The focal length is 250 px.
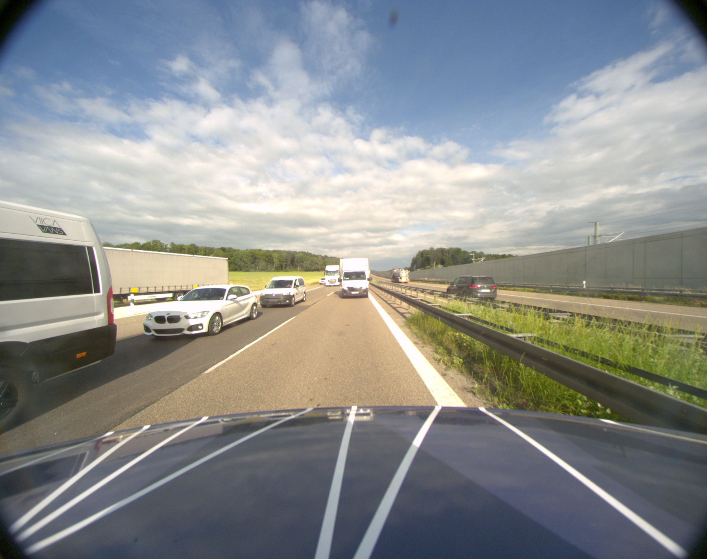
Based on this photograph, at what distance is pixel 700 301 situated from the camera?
13882 millimetres

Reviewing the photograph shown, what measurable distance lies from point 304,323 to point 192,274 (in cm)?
1851

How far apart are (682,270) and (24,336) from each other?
1303 inches

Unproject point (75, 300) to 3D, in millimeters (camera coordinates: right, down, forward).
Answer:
(-3689, 247, 3281)

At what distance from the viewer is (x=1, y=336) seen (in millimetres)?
2598

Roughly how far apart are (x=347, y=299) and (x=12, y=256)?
1606cm

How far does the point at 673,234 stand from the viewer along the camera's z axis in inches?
768

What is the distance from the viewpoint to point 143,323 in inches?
257

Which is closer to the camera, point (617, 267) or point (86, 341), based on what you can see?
point (86, 341)

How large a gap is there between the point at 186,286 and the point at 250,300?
53.6ft

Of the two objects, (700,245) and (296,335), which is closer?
(296,335)

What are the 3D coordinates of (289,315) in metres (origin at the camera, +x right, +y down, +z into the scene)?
(-3.07, 1.54, 11.68)

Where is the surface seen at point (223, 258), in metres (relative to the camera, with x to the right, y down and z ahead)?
(-13.73, -2.49, 25.95)

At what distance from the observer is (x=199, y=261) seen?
912 inches

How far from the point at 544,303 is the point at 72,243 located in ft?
63.7

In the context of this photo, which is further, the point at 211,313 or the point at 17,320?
the point at 211,313

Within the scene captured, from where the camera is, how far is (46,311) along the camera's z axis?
2.94 m

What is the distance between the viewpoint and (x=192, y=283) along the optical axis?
22290 millimetres

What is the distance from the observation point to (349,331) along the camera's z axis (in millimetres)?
7754

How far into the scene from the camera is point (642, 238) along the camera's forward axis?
21.6 meters

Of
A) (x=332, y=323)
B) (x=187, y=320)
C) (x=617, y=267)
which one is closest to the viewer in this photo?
(x=187, y=320)

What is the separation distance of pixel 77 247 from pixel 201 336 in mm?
3679

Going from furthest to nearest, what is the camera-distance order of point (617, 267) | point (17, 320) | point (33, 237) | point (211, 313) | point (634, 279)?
point (617, 267) → point (634, 279) → point (211, 313) → point (33, 237) → point (17, 320)
